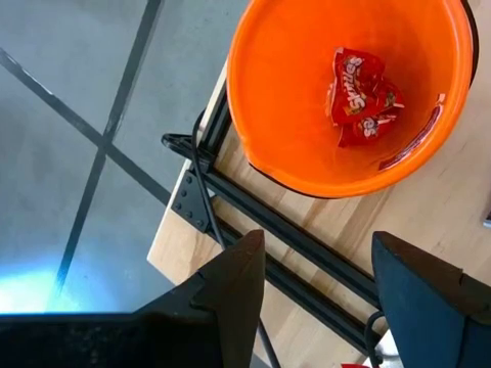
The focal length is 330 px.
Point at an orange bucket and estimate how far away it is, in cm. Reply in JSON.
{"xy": [419, 34], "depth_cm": 24.2}
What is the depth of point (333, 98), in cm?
33.6
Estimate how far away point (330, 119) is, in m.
0.344
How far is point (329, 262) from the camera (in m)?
0.359
